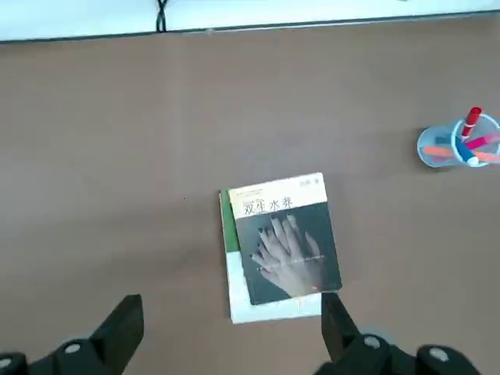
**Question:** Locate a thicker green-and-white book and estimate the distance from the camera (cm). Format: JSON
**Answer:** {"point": [231, 262], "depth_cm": 54.0}

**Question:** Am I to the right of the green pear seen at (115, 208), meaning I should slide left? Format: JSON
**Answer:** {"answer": null}

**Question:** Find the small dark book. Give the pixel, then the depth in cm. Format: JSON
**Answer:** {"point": [284, 241], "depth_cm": 53.0}

